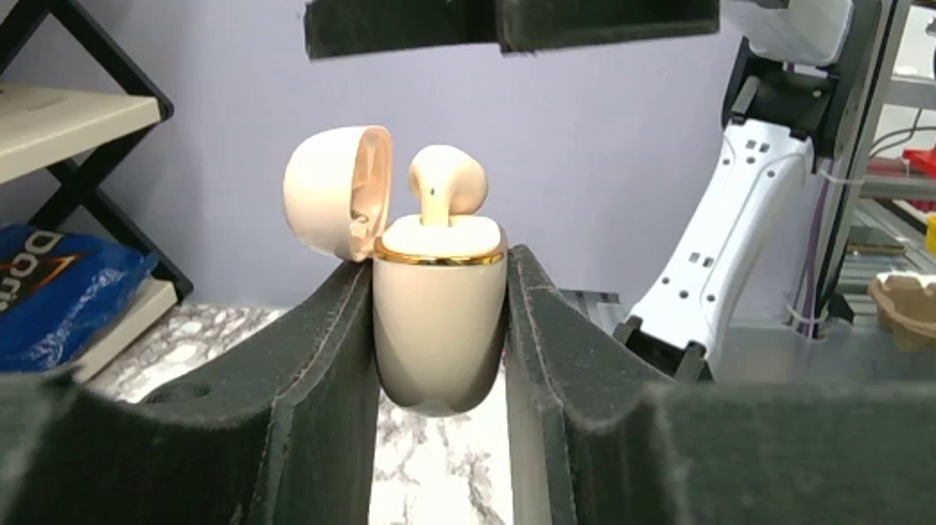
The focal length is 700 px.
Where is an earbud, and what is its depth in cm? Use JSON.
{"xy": [447, 180], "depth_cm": 13.1}
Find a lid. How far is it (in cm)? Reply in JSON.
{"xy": [336, 185], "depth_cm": 12.3}
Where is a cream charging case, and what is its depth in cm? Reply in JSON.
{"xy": [440, 275], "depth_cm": 11.9}
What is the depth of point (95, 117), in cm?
60.3
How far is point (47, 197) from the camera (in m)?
0.76
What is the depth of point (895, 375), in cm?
71.9
